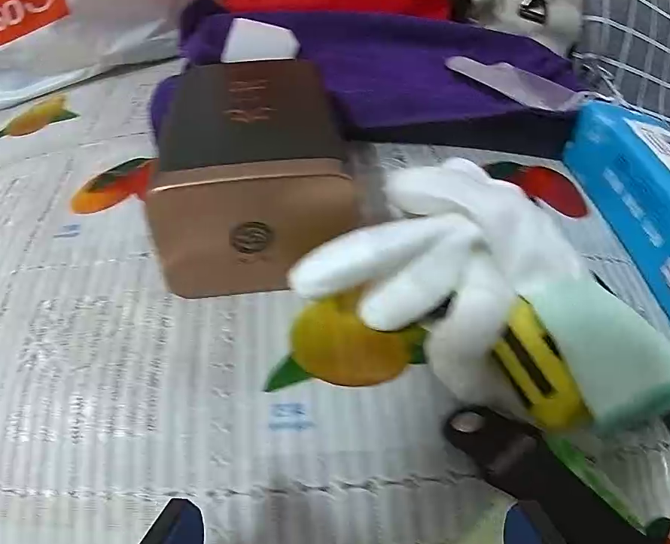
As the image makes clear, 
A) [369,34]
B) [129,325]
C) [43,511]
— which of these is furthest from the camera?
[369,34]

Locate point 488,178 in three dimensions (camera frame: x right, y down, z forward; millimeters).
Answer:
(58, -38, 170)

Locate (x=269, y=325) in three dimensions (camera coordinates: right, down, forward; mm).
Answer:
(-28, 22, 196)

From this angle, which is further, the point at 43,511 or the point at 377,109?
the point at 377,109

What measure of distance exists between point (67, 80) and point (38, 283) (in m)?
0.263

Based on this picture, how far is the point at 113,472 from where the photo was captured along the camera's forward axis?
5.74 inches

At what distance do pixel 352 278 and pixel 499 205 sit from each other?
60 millimetres

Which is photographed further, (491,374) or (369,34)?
(369,34)

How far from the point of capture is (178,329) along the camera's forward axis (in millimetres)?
192

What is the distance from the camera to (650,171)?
0.735ft

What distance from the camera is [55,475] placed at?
0.142m

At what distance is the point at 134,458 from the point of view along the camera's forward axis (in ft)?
0.493

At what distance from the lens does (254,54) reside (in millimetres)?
316

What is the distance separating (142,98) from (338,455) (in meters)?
0.327

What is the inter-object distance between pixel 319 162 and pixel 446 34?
1.161 ft

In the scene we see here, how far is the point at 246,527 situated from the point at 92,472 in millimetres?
64

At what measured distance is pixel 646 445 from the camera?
0.539 feet

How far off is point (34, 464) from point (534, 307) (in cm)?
20.3

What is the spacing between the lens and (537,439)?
0.142m

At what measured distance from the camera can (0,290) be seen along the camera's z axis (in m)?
0.205

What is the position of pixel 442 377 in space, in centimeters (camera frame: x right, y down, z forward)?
(4.2, 4.0, 17.2)

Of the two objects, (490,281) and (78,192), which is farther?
(78,192)

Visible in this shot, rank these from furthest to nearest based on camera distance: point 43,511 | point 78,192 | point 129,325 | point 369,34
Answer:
1. point 369,34
2. point 78,192
3. point 129,325
4. point 43,511
